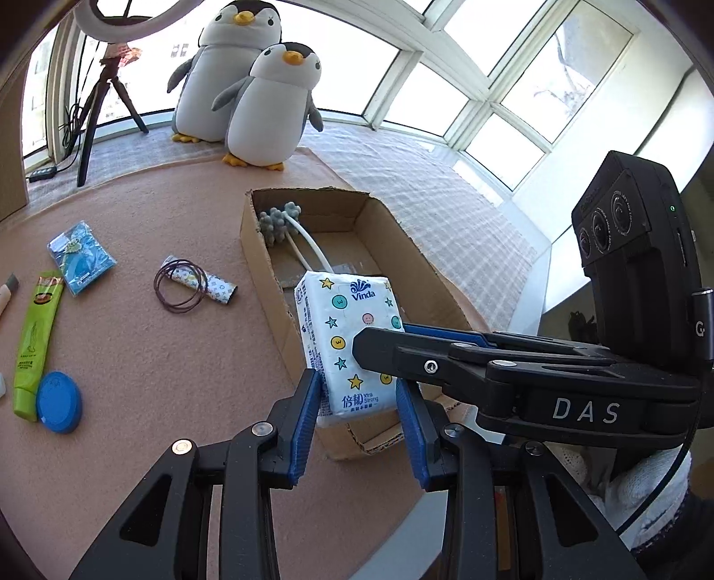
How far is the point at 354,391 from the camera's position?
119 mm

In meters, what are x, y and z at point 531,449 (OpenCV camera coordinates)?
(0.052, 0.043, 0.062)

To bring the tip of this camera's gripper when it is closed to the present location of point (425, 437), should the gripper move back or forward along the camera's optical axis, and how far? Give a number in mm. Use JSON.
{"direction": "back", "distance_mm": 56}

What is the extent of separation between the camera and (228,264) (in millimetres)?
260

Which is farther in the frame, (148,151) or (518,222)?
(518,222)

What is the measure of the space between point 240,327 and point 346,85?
2.613 ft

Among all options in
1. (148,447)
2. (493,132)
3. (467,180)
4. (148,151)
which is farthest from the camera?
(493,132)

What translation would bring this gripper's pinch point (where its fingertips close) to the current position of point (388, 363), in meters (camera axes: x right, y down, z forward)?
(0.013, -0.010, -0.018)

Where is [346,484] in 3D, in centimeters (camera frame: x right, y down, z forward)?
(-0.9, 14.6, 18.9)

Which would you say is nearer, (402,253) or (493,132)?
(402,253)

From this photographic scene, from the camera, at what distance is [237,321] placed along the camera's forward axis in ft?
0.761

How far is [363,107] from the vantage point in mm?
755

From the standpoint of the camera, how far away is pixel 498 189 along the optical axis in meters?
1.166

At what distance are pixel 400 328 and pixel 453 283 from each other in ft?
1.034

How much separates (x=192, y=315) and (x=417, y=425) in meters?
0.214

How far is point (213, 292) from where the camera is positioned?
0.739 feet

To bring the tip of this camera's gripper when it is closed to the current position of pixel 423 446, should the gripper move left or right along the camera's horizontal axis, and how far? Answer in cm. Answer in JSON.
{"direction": "right", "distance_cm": 1.9}

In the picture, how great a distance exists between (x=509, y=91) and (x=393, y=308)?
1.598 m

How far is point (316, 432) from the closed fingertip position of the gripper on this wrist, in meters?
0.107

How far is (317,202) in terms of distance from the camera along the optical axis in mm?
303

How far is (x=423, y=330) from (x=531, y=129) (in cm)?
150.7

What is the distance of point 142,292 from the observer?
0.650 ft

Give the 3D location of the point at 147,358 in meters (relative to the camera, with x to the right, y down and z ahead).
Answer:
(-0.173, 0.043, 0.173)

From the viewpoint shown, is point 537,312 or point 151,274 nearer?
point 151,274

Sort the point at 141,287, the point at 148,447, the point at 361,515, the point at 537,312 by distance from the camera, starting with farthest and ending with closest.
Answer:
the point at 537,312 > the point at 141,287 > the point at 361,515 > the point at 148,447

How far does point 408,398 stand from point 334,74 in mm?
837

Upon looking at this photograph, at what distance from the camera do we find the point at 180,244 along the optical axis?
246 mm
